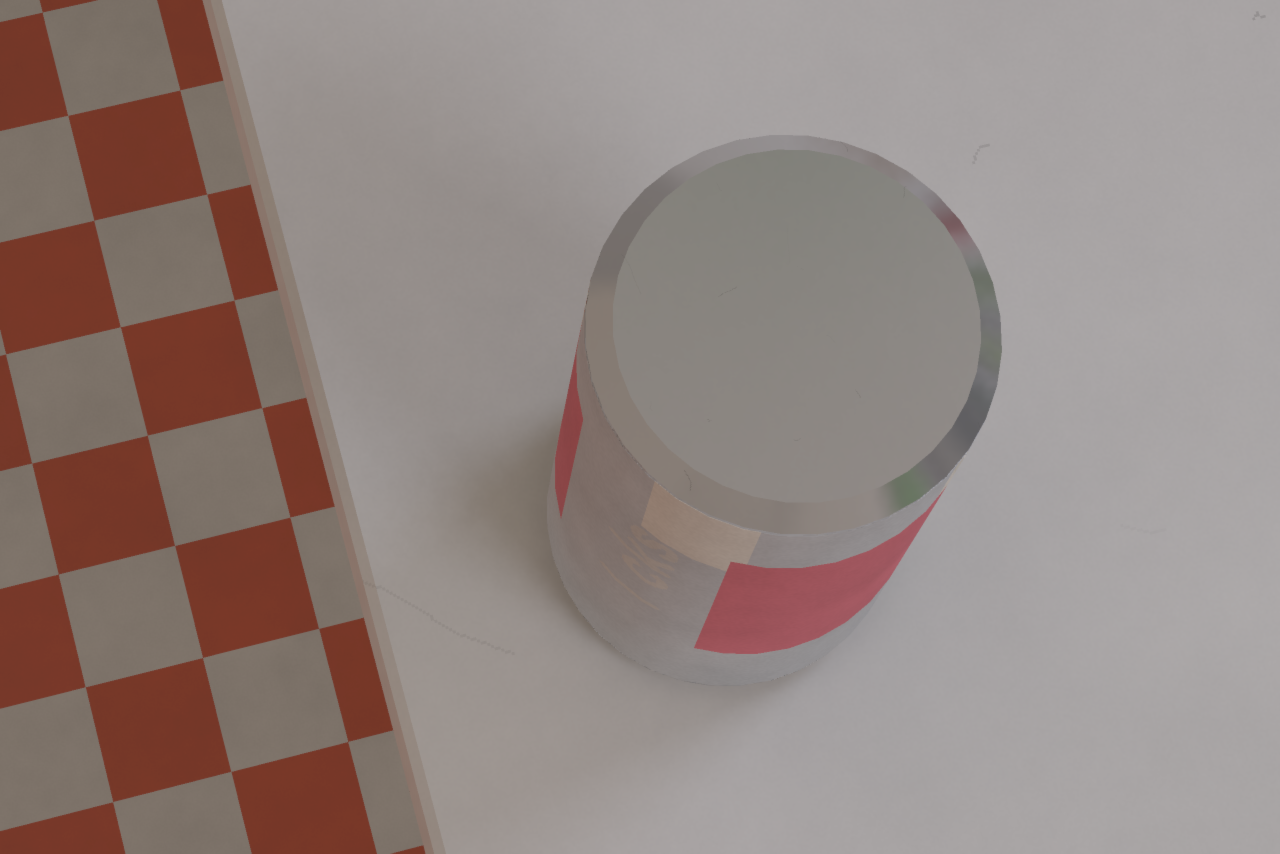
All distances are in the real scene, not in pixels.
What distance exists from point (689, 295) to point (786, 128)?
5.77 inches

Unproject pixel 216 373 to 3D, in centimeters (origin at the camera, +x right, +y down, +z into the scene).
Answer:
(-18.7, -2.4, 155.0)

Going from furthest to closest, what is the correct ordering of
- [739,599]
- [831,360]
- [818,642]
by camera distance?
1. [818,642]
2. [739,599]
3. [831,360]

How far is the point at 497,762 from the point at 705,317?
0.439 ft

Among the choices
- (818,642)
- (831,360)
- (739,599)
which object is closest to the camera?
(831,360)

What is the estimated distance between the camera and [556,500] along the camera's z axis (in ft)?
2.070

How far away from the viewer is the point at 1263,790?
658 millimetres

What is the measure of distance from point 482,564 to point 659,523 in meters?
0.103

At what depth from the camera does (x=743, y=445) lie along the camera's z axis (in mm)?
541

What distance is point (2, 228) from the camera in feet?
5.121

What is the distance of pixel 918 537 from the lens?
0.666 m

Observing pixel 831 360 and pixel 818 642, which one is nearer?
pixel 831 360

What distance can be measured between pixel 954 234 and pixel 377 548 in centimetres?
15.2

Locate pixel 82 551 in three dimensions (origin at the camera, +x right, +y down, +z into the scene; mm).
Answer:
(-242, 54, 1523)

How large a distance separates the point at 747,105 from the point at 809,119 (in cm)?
1.2

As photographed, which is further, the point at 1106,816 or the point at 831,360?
the point at 1106,816

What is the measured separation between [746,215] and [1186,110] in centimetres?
17.3

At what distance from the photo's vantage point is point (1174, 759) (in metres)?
0.658

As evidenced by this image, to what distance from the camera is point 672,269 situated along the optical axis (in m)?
0.548

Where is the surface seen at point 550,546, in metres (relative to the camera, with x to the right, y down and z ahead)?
(-0.017, 0.023, 0.660)

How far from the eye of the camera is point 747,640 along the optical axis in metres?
0.614

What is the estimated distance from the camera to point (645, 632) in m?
0.627
